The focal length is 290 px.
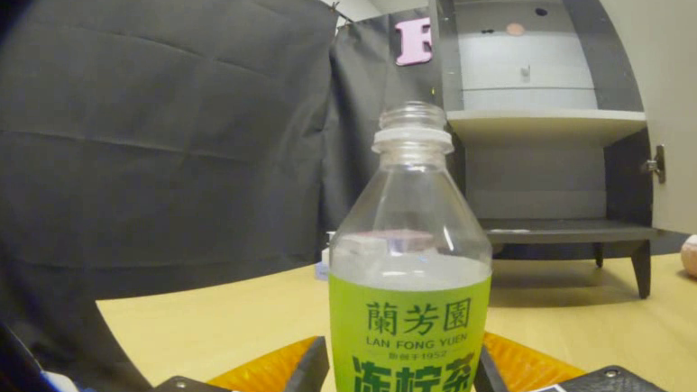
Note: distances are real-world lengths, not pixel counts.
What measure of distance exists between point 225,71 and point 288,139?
40.9 centimetres

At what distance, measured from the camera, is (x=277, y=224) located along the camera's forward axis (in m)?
1.078

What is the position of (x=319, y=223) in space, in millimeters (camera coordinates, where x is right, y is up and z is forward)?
(-124, -131, 1219)

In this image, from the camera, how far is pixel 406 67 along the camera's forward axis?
1.204 m

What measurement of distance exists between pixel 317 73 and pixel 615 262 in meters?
1.480

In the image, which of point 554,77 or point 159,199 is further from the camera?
point 159,199

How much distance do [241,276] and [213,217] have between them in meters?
0.260

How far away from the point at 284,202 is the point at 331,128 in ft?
1.451

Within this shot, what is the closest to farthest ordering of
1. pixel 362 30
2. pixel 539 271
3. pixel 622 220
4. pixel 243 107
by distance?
pixel 622 220
pixel 539 271
pixel 243 107
pixel 362 30

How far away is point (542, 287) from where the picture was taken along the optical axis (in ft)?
1.498

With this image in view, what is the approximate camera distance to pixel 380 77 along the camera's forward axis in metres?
1.256

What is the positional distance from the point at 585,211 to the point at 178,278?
3.945 ft

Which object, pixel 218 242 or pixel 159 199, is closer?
pixel 159 199

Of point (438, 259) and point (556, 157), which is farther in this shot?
point (556, 157)

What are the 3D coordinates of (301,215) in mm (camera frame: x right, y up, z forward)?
(-189, -91, 1145)

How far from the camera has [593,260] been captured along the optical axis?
56.9cm

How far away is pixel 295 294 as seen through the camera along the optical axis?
0.500m

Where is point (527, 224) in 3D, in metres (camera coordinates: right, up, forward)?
(0.350, -0.069, 0.489)

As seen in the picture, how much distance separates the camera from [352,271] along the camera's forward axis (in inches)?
3.70

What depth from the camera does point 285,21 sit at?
1.127 meters

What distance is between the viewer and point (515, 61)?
620 mm

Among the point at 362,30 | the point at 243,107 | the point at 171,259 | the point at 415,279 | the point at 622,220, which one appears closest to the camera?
the point at 415,279

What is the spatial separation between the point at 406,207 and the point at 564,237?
41.0 centimetres
